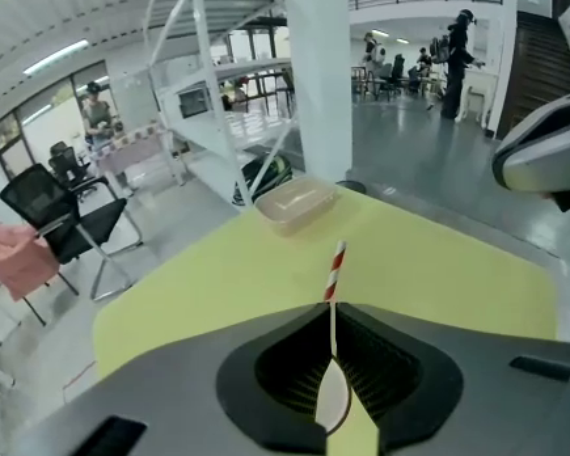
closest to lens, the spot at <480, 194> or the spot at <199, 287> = spot at <199, 287>
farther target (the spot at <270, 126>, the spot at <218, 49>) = spot at <218, 49>
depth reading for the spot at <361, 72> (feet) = 11.4
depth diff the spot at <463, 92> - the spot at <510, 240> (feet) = 3.2
